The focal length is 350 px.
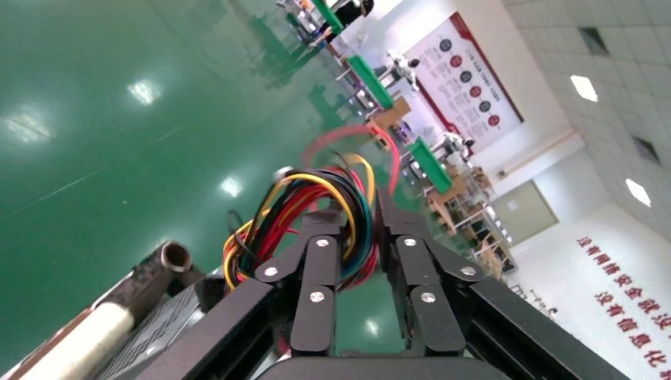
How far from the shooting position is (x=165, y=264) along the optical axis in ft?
0.86

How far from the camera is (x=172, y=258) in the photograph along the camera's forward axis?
0.28 metres

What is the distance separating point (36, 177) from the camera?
1.09m

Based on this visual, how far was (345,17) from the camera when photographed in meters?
4.50

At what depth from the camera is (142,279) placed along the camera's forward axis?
249 millimetres

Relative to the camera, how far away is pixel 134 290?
0.24m
